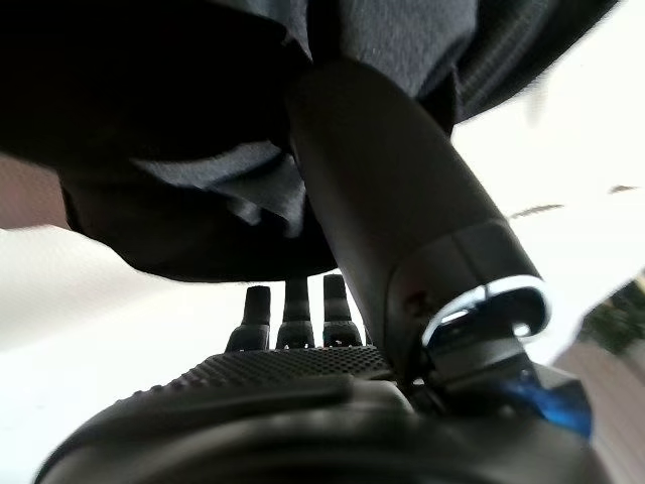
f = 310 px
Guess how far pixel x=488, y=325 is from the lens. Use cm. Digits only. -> 6
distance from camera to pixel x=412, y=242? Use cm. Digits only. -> 6
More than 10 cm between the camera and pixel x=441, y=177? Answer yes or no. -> no
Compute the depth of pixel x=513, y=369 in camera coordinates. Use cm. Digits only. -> 5
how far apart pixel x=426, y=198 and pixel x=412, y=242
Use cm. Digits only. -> 1
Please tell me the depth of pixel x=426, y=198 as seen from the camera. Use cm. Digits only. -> 6
